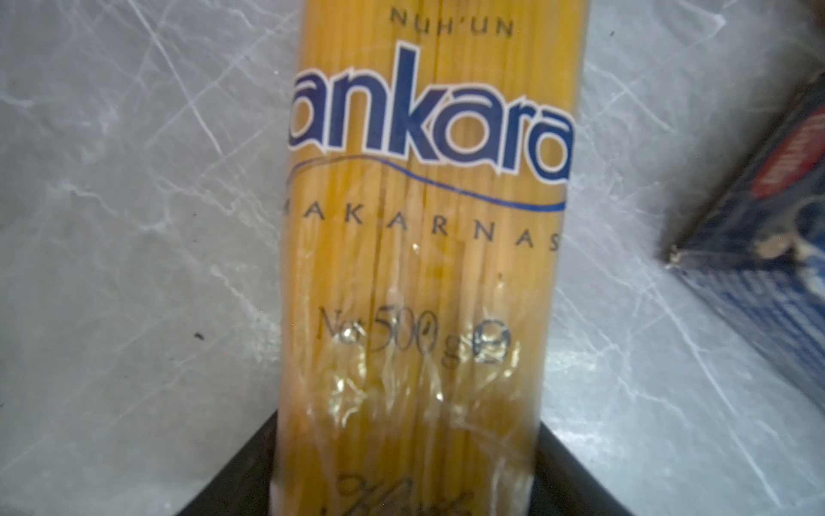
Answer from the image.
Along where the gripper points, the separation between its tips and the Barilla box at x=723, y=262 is 0.6 cm.
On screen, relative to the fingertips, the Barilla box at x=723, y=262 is higher.
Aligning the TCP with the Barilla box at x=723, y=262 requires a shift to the right.
